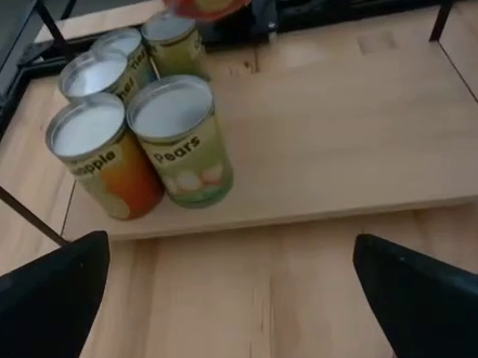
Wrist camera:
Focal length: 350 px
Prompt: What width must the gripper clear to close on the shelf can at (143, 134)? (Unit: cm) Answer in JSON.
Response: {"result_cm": 6.2}

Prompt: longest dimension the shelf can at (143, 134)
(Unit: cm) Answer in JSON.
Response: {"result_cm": 11.5}

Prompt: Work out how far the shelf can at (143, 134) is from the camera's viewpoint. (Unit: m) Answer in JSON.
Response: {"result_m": 0.257}

